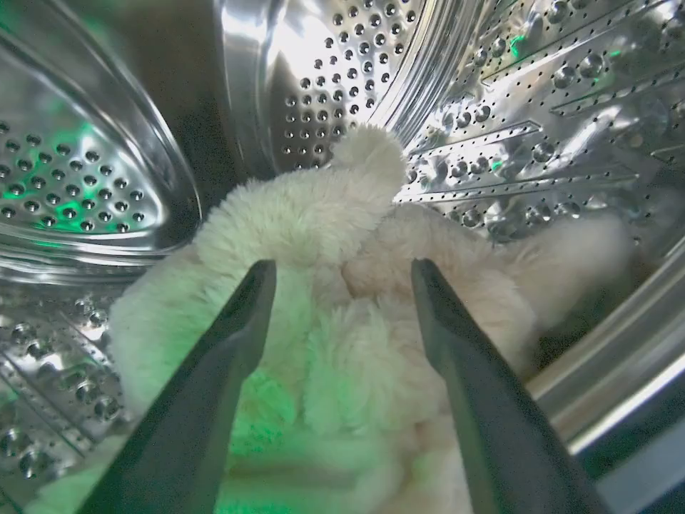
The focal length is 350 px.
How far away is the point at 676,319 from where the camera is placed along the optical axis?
10.0cm

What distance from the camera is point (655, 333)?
0.335 feet

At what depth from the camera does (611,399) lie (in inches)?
3.96

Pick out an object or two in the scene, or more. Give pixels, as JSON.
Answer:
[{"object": "plush toy", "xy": [325, 235]}, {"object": "steel drum", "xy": [40, 142]}]

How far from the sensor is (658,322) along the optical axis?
4.07 inches

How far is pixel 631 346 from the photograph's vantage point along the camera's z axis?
10.5cm
